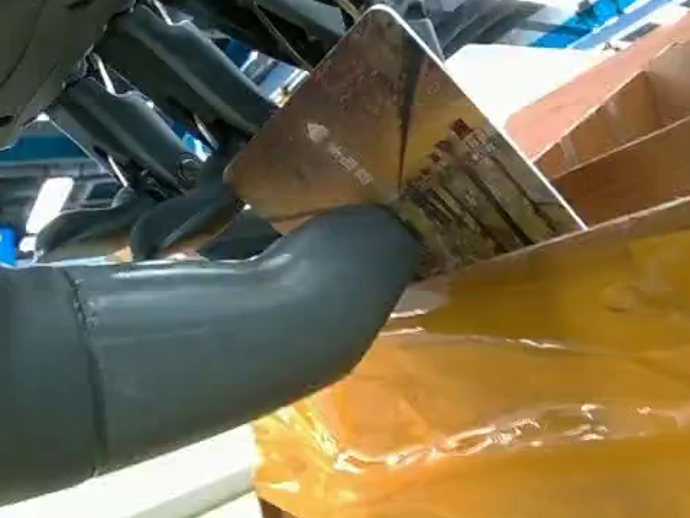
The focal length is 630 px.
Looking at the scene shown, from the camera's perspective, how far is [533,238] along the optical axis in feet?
0.274

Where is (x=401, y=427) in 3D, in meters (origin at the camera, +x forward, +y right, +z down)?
(0.119, 0.011, 0.032)

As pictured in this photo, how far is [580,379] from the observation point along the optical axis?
0.271 ft

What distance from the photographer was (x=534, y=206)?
8.0cm

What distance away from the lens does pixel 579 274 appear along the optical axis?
0.251ft

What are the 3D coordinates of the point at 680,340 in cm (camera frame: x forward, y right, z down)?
(6.9, 3.9, 0.9)

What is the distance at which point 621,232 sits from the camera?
0.226 feet

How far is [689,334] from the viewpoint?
68 millimetres

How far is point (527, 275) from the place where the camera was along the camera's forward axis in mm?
83

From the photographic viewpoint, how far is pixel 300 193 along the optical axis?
0.106 metres

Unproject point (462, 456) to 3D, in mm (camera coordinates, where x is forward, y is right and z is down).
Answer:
(104, 20, 33)

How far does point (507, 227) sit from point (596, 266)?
0.015 m

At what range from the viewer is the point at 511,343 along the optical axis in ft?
0.296

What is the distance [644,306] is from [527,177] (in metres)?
0.021
